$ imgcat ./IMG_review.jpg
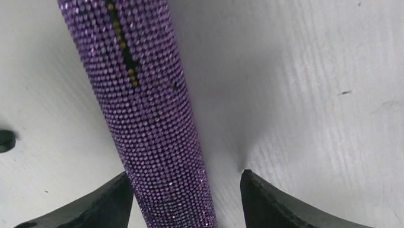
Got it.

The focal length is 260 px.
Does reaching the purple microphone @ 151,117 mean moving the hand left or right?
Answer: left
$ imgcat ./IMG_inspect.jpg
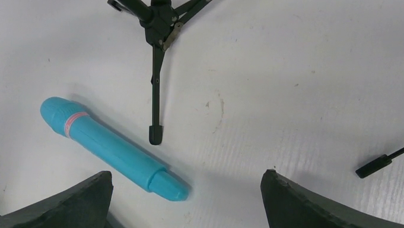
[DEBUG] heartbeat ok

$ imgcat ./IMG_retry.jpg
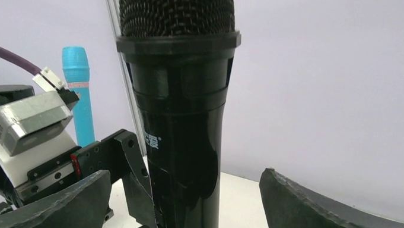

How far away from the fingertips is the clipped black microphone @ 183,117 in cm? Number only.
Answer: 5.6
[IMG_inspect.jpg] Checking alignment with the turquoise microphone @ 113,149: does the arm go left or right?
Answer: left
